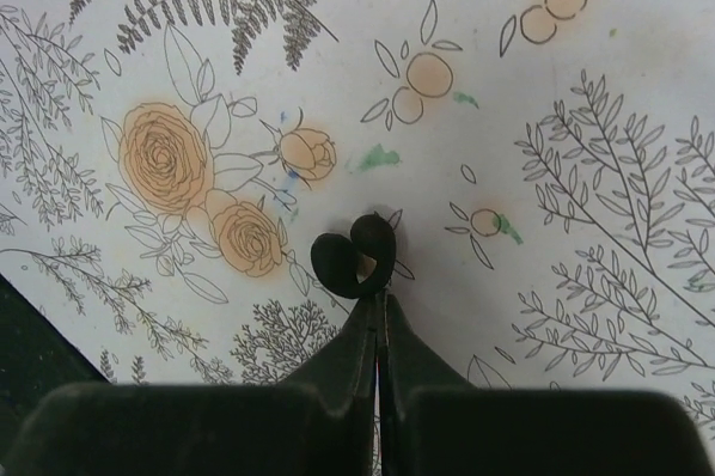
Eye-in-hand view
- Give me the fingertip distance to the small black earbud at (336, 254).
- 21 mm
